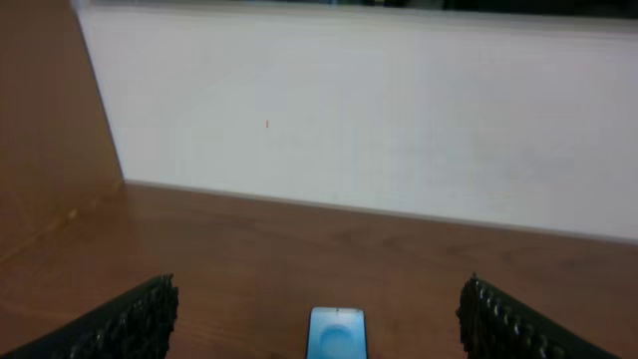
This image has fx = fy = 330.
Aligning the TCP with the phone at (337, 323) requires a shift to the right.
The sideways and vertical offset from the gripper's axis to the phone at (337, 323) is 2.2cm right and 28.7cm down.
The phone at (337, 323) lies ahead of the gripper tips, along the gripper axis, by 23.0cm.
